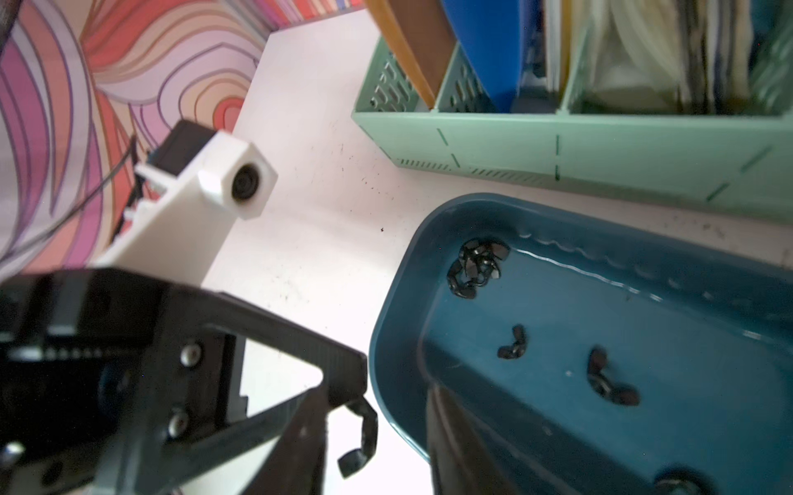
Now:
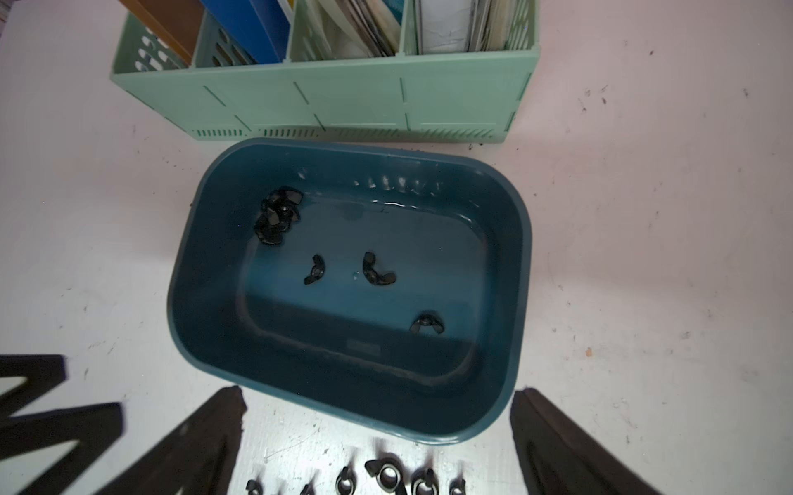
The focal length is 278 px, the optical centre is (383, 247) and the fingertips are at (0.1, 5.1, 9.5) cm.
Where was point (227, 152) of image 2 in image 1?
[451, 202]
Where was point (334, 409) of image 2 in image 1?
out of view
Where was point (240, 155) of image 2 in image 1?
[464, 206]
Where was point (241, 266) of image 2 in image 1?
[428, 310]
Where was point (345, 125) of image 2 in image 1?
[595, 180]
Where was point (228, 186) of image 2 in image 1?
[439, 234]
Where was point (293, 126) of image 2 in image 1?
[516, 170]
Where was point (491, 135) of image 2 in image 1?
out of view
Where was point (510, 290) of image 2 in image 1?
out of view
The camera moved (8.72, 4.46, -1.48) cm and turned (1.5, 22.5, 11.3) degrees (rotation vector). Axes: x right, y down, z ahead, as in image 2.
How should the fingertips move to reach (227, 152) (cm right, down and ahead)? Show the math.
Same point in image 1: (451, 202)
Lens distortion: small
Corrected for the turn = (451, 202) rotated by (-1.5, -22.5, -11.3) degrees = (332, 208)
Parallax in x = 332 − 227 = 105 px
Pixels from centre = 332 − 383 = -51 px
Depth = (focal length × move right − pixels from centre × move ahead) / parallax = (278 × 8.72 − (-51) × (-1.48)) / 105 = (2424.16 − 75.48) / 105 = 2348.68 / 105 = 22.4 cm
Right of the camera ≈ -12.6 cm
Down from the camera ≈ -7.2 cm
From the fingertips = (right, down, depth) − fingertips = (-12.6, -7.2, 22.4) − (0.1, 5.1, 9.5) = (-12.7, -12.3, 12.9) cm
If I closed now, would that point be between the fingertips? no
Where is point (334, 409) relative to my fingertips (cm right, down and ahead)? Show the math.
Same point in image 1: out of view, so can't triangulate
Depth by eye ≈ 17.0 cm
Right of the camera ≈ -3.0 cm
Down from the camera ≈ 9.2 cm
From the fingertips = (right, down, depth) − fingertips = (-3.0, 9.2, 17.0) − (0.1, 5.1, 9.5) = (-3.1, 4.1, 7.5) cm
If I closed now, would that point be between the fingertips? no
